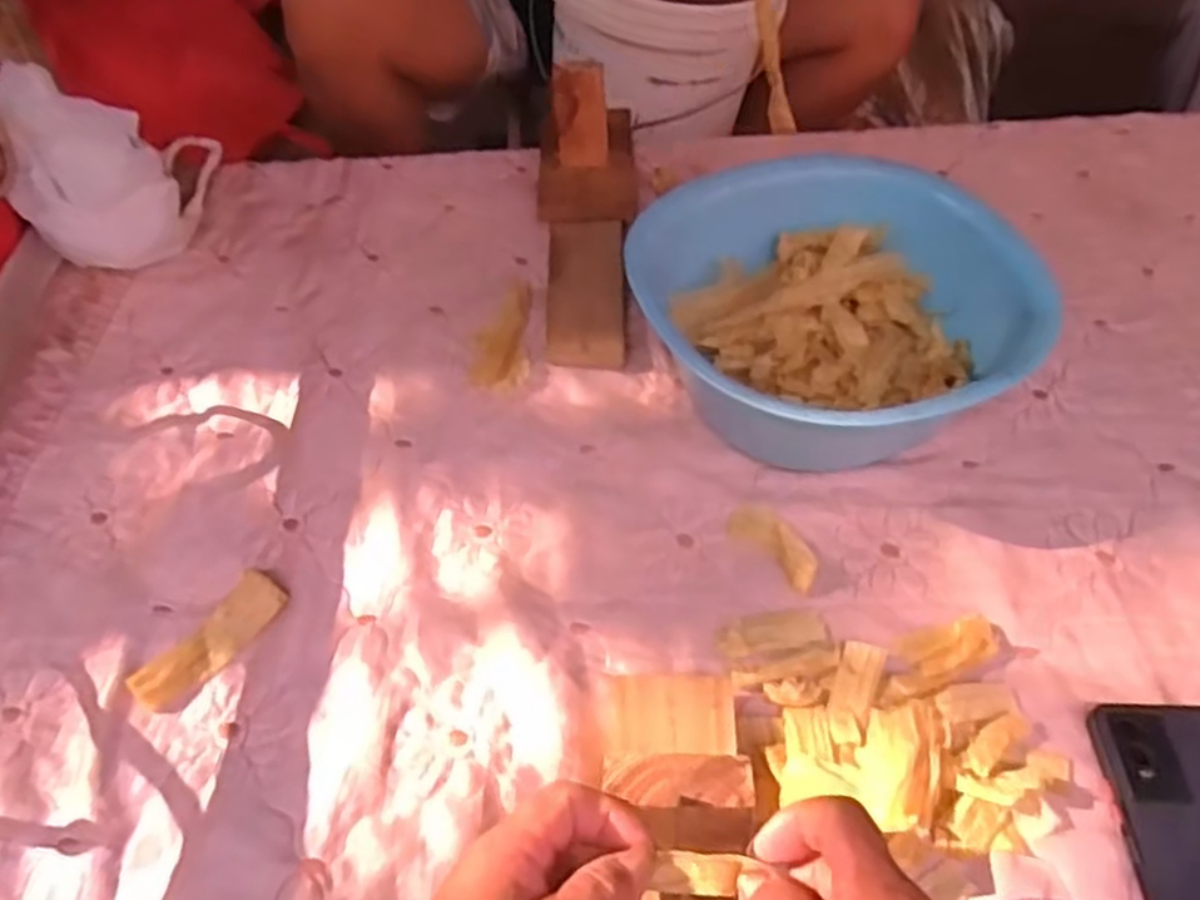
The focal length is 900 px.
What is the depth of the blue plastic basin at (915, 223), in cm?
64.9
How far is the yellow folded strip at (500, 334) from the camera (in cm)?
72.2
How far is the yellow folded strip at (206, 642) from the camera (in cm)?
56.1
